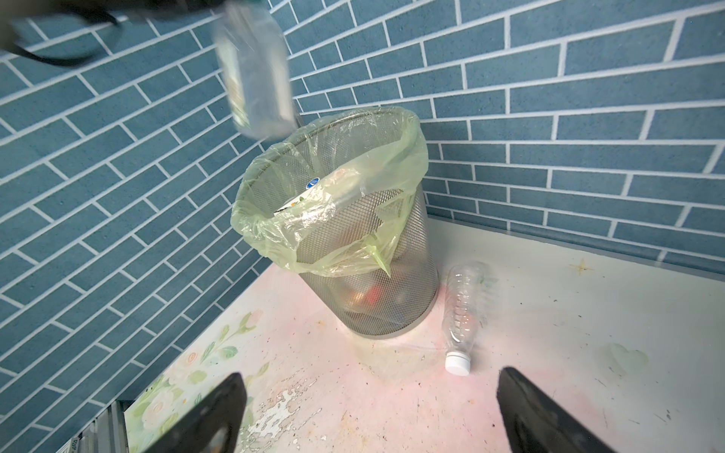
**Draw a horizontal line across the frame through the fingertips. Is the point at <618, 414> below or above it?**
below

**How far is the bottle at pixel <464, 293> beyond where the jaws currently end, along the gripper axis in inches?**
11.9

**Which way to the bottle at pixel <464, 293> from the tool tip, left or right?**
right

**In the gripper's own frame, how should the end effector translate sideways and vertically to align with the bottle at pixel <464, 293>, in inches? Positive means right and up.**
(6.9, -7.9)

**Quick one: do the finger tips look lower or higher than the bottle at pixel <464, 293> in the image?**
lower

